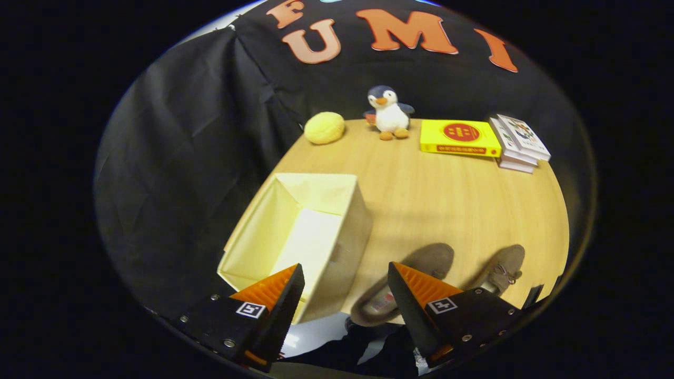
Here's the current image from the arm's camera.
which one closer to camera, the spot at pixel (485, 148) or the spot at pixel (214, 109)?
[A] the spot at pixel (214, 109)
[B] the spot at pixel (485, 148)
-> [B]
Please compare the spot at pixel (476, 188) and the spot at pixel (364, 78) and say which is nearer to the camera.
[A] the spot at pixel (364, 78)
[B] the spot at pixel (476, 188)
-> [B]
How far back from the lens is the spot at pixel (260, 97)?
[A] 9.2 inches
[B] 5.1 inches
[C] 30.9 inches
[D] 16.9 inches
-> [C]
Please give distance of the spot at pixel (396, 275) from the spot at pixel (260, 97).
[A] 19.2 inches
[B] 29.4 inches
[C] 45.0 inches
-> [C]
